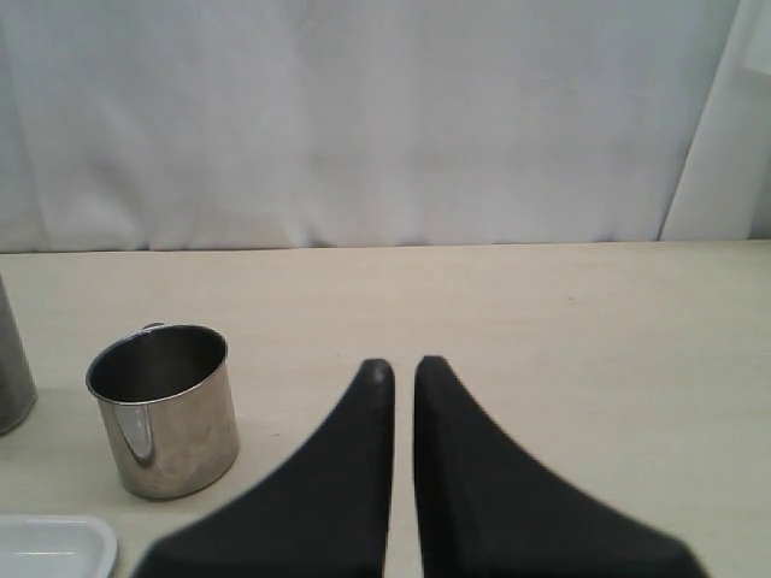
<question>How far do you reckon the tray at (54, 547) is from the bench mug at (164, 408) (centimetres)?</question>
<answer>10.1</answer>
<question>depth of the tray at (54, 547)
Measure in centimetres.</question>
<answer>34.4</answer>
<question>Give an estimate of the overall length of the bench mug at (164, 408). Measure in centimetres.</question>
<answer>11.4</answer>
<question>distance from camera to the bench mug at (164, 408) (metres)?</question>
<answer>0.343</answer>
